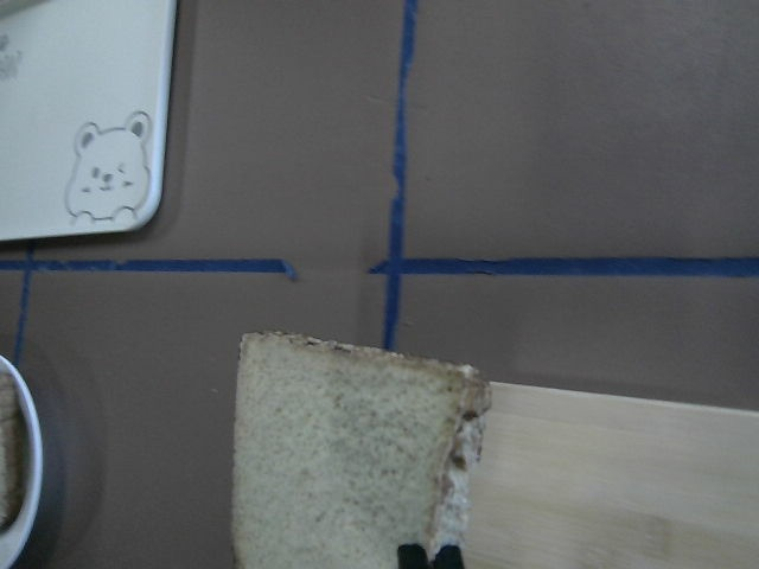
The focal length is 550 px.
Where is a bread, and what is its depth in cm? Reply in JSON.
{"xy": [359, 439], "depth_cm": 16.7}
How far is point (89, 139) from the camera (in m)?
0.522
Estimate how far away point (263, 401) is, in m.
0.182
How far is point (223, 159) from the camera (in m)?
0.443
